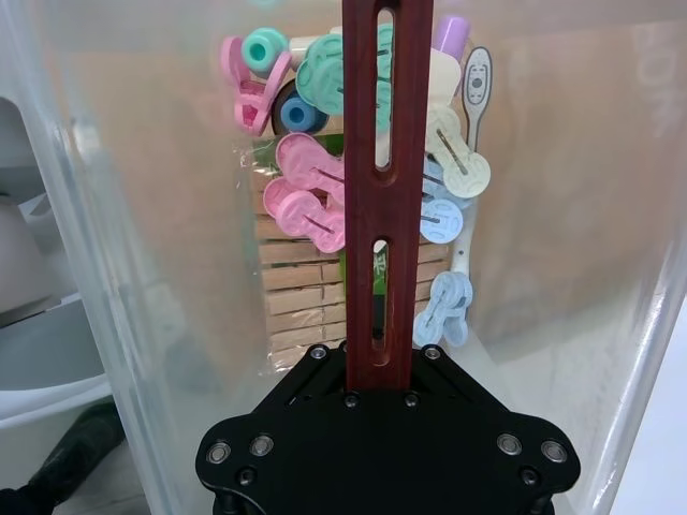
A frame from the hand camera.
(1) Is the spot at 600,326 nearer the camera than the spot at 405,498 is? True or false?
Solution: False.
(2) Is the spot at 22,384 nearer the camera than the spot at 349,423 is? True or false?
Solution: False.
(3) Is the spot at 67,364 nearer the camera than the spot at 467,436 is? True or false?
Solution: False.
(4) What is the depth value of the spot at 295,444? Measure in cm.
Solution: 11
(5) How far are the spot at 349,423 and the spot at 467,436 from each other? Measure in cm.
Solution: 3
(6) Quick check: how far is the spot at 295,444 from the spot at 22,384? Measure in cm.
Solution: 35
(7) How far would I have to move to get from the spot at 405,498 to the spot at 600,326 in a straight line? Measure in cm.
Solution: 37
